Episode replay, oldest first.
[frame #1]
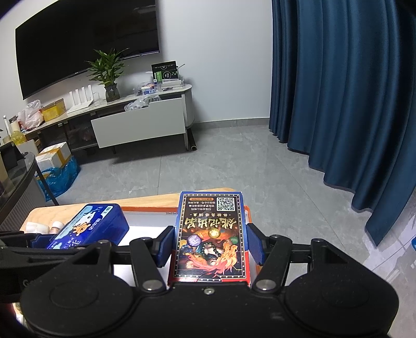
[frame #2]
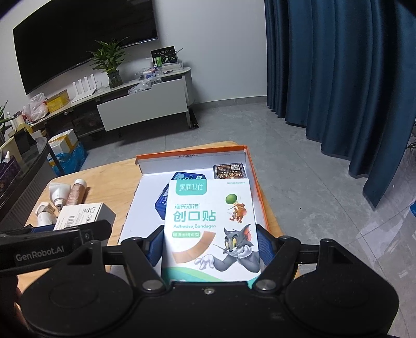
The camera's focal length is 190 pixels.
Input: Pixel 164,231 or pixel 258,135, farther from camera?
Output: Pixel 258,135.
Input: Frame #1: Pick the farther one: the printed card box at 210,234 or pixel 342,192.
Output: Pixel 342,192.
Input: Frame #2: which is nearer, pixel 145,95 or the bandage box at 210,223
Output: The bandage box at 210,223.
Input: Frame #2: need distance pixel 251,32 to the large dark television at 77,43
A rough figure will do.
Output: 1475 mm.
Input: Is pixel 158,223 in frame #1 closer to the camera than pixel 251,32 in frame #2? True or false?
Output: True.
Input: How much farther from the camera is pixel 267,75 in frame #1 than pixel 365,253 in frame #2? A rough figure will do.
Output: 870 mm.
